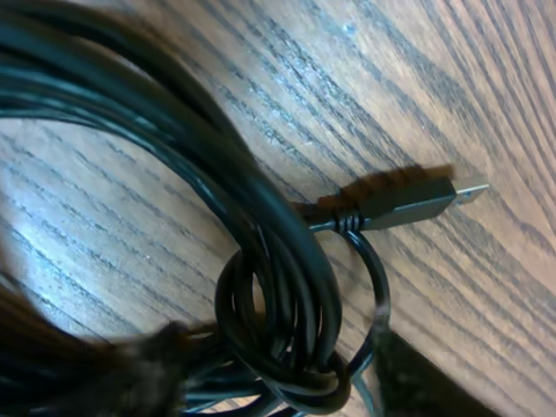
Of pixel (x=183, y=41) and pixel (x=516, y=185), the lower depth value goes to pixel (x=183, y=41).
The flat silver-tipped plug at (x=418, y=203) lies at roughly 115 mm from the camera.
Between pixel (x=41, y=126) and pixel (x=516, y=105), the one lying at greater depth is pixel (x=516, y=105).
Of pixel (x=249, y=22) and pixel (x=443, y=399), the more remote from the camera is pixel (x=249, y=22).
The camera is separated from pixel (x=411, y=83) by 114 mm.
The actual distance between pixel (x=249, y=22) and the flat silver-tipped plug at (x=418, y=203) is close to 72 mm.
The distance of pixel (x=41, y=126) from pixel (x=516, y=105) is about 145 mm.
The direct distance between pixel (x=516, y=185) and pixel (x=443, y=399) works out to 103 mm.
